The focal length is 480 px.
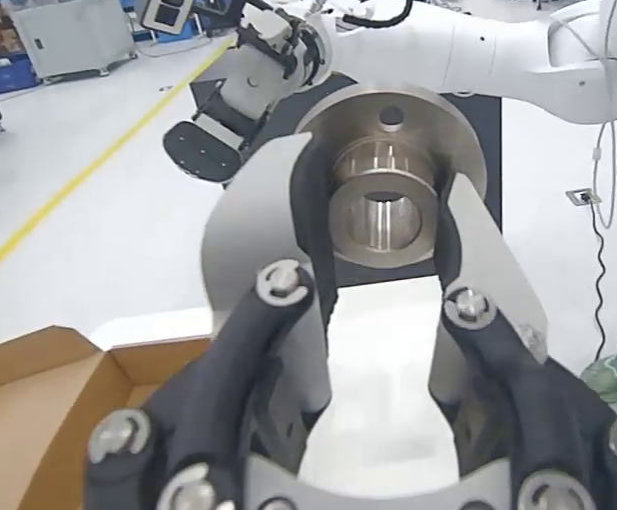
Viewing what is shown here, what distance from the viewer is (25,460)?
0.526 meters

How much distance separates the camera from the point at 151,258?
2265 mm

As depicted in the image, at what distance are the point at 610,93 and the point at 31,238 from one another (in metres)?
2.889

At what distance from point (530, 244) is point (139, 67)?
532.4 cm

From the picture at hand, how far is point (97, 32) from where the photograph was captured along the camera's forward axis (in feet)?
16.932

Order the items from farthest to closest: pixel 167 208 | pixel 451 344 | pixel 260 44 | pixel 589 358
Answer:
1. pixel 167 208
2. pixel 589 358
3. pixel 260 44
4. pixel 451 344

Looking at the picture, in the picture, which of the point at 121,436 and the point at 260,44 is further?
the point at 260,44

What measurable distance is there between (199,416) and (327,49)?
417 millimetres

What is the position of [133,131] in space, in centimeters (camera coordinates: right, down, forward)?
(-136.8, -96.4, 382.5)

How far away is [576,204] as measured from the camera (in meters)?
1.920

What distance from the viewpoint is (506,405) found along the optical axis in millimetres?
75

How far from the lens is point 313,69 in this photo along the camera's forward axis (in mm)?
421

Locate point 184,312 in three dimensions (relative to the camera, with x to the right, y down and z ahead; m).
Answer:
(-0.183, 0.083, 0.758)

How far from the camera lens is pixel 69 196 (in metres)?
3.064

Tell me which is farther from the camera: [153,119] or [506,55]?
[153,119]

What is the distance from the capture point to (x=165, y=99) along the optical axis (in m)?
4.422

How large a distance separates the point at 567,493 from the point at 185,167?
1.135 feet

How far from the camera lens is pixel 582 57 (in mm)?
427

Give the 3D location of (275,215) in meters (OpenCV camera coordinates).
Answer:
(-0.007, -0.008, 0.103)

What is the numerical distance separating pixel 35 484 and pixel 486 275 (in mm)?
540

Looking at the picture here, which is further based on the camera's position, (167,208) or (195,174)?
(167,208)

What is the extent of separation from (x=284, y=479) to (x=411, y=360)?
21.10 inches

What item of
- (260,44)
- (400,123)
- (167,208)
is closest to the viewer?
(400,123)
